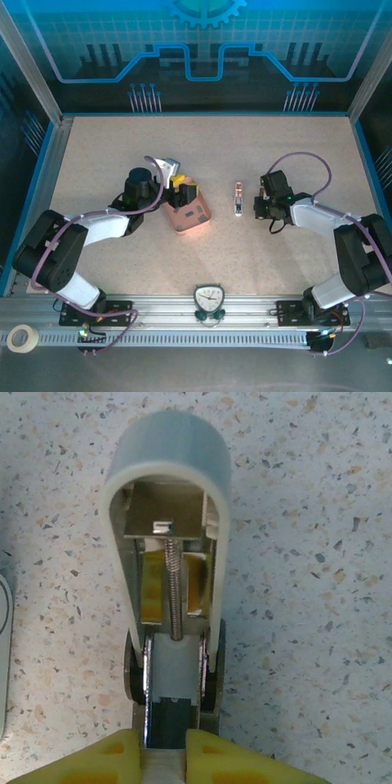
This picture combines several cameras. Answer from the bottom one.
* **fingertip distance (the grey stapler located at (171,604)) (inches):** 1.5
